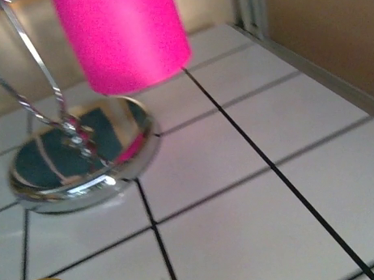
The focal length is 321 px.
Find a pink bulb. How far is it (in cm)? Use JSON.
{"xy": [118, 31], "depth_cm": 19.7}
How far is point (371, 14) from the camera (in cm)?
28.8
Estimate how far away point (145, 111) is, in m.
0.311
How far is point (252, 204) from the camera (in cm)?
22.8
